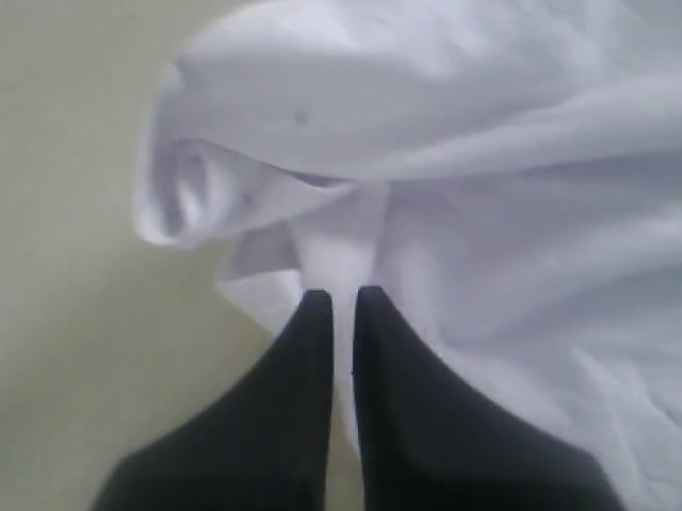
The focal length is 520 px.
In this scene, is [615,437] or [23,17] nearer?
[615,437]

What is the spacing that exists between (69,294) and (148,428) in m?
0.073

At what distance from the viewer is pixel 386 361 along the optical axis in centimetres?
8.8

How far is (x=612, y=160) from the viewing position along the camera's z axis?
22.4 centimetres

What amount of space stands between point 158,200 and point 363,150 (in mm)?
99

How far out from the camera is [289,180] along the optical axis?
0.798 ft

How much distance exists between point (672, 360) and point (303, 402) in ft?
0.660

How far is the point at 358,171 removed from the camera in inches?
9.45

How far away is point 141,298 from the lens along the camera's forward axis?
24.4 cm

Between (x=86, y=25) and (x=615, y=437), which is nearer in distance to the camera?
(x=615, y=437)

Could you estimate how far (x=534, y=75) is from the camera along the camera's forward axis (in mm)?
228

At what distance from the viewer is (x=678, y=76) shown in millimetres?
224

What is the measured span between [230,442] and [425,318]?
0.562 feet

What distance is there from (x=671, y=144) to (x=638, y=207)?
2.9 cm

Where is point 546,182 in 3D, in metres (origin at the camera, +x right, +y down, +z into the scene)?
(0.090, -0.021, 0.228)

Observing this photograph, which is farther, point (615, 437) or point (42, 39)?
point (42, 39)

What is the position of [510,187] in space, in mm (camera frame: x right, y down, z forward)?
(76, -19, 232)

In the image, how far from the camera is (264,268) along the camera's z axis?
0.787ft

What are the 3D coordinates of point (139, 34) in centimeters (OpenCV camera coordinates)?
(-10.1, -10.0, 26.7)

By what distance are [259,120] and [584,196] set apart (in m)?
0.148

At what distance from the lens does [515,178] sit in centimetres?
23.2
